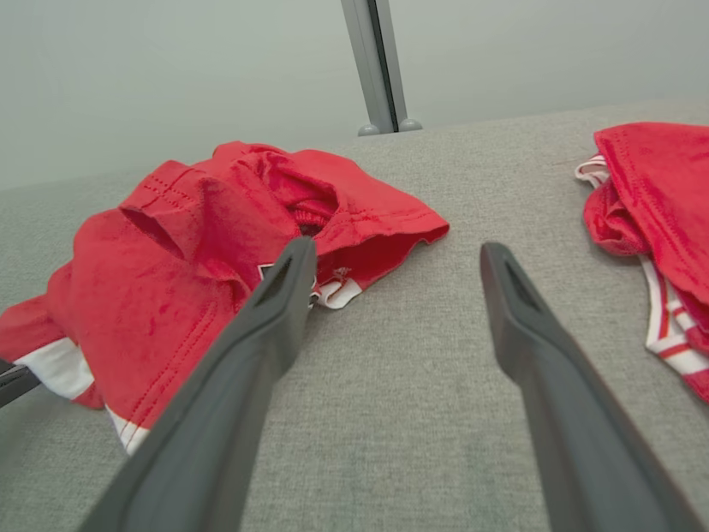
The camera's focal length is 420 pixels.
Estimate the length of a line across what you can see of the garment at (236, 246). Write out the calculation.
Physical span ≈ 19.5 cm
Opposite edges: (44, 382), (354, 164)
Apparent span = √((354 - 44)² + (382 - 164)²) = 379 px
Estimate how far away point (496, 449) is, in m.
0.162
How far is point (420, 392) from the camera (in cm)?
18.4
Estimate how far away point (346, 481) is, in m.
0.162
